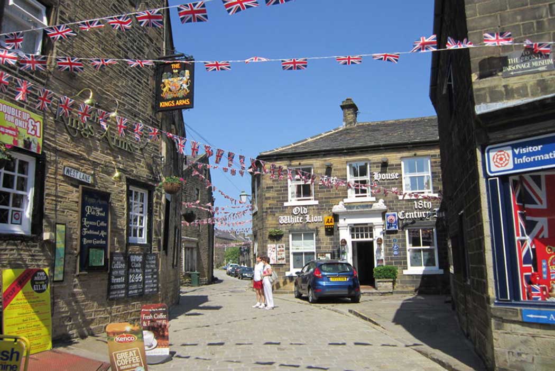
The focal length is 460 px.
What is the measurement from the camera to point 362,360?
23.1 ft

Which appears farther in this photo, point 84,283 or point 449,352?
point 84,283

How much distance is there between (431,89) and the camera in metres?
13.0

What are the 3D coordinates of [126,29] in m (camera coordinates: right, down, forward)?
(-3.49, -3.58, 10.66)

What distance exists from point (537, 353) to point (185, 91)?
8.86 metres

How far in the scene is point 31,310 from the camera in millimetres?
7059

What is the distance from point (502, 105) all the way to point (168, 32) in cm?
1017

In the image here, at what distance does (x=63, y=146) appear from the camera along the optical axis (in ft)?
27.5

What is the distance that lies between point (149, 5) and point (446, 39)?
284 inches

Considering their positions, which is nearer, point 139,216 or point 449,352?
point 449,352

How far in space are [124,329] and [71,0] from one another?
644cm

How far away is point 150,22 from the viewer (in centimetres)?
680

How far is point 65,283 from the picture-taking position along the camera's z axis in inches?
322

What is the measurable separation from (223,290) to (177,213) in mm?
10350

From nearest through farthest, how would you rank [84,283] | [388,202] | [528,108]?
[528,108]
[84,283]
[388,202]

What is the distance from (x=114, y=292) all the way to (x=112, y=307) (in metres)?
0.30

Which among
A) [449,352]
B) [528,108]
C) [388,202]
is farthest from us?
[388,202]

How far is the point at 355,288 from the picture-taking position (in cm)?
1570

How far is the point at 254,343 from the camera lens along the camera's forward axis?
28.0ft

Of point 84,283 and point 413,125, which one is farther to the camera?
point 413,125

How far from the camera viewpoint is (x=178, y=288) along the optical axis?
16594 mm

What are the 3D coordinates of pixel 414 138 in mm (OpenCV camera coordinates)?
(6180, -2120, 20875)

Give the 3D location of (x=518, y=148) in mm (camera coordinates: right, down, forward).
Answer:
(3029, -465, 5828)
